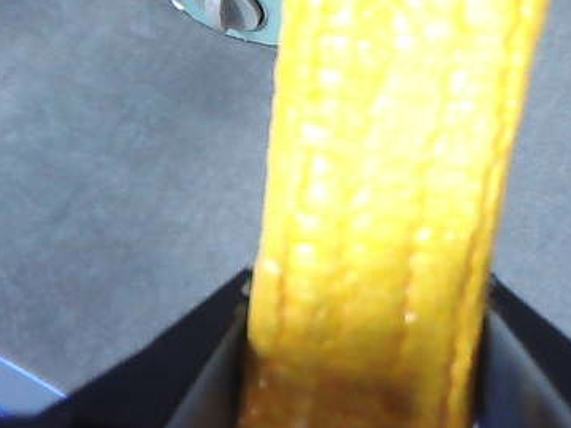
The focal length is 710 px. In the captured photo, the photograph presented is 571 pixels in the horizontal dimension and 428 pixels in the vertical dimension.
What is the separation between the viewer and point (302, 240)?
10.1 cm

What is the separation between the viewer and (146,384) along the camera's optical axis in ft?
0.303

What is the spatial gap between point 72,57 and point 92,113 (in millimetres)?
46

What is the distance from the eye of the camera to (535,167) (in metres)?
0.391

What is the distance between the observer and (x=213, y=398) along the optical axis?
0.103m

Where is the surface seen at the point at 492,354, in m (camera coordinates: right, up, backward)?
(0.032, -0.022, -0.110)

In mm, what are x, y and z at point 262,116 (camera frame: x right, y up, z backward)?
(-14, 60, -442)

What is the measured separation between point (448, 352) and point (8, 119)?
0.435m

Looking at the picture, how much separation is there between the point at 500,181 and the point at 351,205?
0.069 ft

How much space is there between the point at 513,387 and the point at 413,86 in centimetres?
4.6

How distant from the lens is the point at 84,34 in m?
0.488

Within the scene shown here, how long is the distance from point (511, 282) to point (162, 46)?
26.6cm

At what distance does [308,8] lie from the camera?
0.094 m

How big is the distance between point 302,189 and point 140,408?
0.110 ft

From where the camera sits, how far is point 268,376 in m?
0.108

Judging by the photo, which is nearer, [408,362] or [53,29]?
[408,362]

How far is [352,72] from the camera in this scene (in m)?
0.094

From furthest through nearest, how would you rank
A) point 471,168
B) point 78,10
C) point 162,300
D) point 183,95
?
point 78,10 > point 183,95 > point 162,300 > point 471,168

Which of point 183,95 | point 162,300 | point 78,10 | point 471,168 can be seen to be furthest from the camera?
point 78,10

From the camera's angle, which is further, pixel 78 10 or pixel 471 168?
pixel 78 10

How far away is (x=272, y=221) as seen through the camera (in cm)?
10.3

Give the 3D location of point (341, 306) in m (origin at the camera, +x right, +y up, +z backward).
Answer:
(0.008, -0.013, -0.101)
